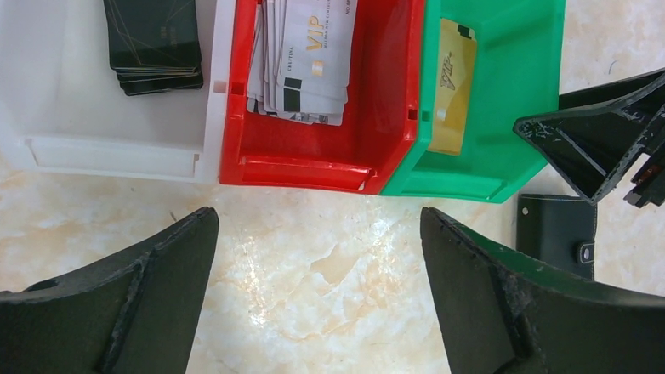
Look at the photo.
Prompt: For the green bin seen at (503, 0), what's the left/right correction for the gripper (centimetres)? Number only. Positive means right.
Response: 15.3

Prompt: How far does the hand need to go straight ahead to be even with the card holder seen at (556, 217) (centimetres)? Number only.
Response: 10.2

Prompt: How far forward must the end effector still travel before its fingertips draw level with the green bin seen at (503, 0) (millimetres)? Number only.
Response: 220

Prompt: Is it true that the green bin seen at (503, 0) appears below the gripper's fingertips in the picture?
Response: no

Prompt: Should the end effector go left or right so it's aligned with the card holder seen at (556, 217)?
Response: right

